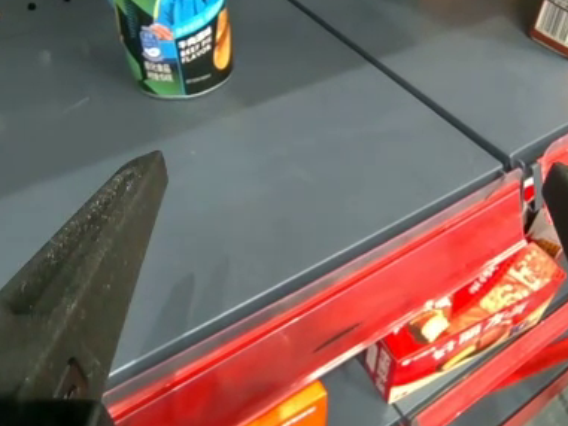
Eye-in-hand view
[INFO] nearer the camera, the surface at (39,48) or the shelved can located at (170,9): the shelved can located at (170,9)
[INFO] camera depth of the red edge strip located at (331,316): 22 centimetres
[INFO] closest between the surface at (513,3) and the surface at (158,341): the surface at (158,341)
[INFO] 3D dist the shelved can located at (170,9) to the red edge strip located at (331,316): 18 centimetres
